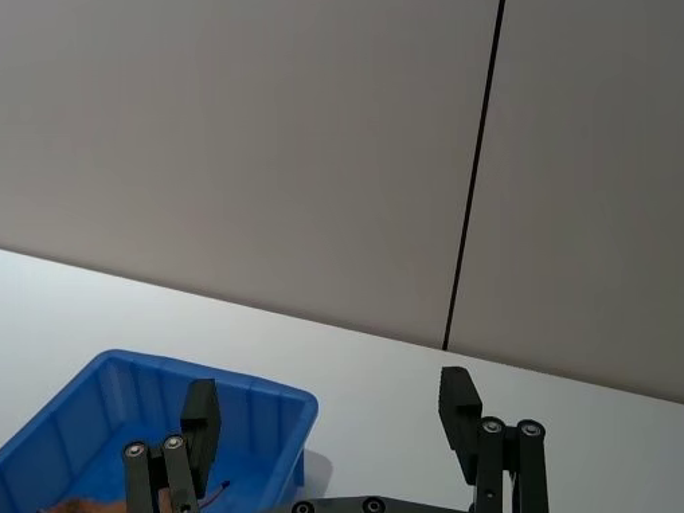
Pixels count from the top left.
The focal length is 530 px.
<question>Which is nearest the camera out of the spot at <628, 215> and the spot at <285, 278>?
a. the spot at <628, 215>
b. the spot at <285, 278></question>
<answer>a.</answer>
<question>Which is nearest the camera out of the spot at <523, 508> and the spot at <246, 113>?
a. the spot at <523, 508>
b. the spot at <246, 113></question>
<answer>a.</answer>
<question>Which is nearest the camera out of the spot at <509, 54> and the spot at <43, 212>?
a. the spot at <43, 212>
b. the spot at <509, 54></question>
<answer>b.</answer>
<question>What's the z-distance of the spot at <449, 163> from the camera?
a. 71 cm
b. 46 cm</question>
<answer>b.</answer>
